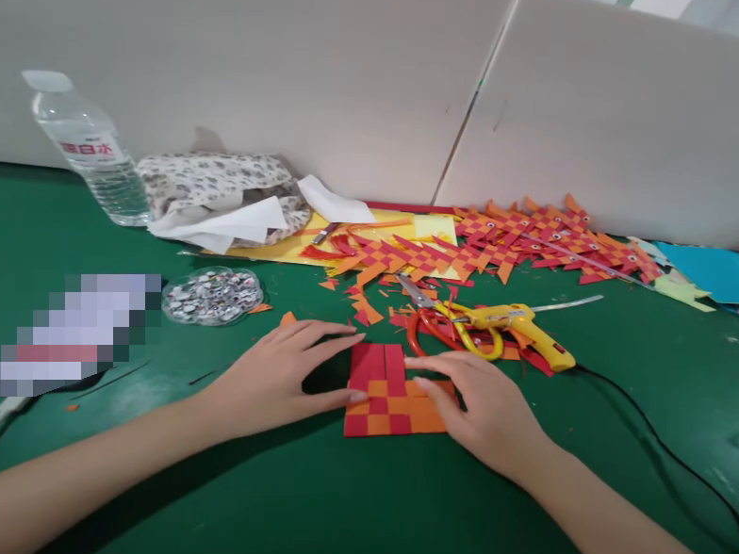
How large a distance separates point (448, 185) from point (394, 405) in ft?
1.567

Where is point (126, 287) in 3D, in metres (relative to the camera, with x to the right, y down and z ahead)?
(-0.269, 0.014, 0.359)

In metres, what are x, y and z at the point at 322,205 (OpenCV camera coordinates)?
(-0.081, -0.167, 0.512)

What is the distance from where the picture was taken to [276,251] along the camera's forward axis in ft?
1.462

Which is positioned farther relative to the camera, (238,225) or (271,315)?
(238,225)

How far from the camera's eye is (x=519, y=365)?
331 millimetres

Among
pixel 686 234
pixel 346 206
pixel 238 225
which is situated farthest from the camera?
pixel 686 234

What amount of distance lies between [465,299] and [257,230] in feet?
1.016

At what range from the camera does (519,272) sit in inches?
18.16

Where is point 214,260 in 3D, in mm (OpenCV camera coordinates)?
(-208, -31, 420)

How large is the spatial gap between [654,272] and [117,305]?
2.685ft

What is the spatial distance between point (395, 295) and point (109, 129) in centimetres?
42.0

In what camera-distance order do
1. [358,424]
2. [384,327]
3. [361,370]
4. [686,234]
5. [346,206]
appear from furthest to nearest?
[686,234] > [346,206] > [384,327] > [361,370] > [358,424]

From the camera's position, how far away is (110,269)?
393mm

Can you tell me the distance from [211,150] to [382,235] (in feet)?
1.087

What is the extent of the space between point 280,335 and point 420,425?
16.6 centimetres

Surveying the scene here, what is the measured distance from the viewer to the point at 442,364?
241 millimetres

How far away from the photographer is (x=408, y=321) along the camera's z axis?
14.09 inches

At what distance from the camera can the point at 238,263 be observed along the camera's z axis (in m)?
0.419

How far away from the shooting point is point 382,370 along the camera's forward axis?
1.019ft

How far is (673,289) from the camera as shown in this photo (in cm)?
47.3

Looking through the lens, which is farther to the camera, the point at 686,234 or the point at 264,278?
the point at 686,234

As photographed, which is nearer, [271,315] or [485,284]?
[271,315]
